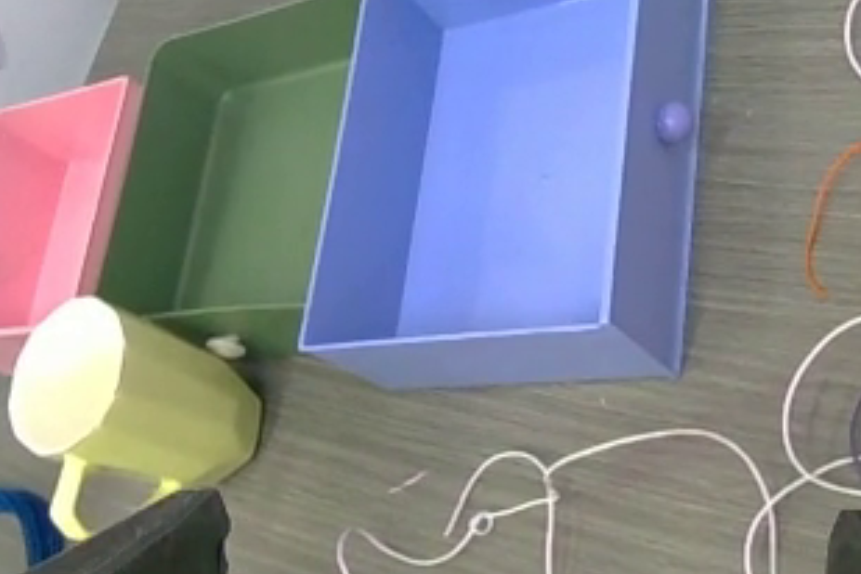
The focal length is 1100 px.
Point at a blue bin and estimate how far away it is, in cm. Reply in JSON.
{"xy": [516, 163], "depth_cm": 57.6}
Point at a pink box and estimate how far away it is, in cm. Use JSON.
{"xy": [51, 160], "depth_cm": 77.5}
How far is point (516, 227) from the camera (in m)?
0.56
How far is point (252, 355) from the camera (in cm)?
62.2
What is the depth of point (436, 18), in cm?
61.9
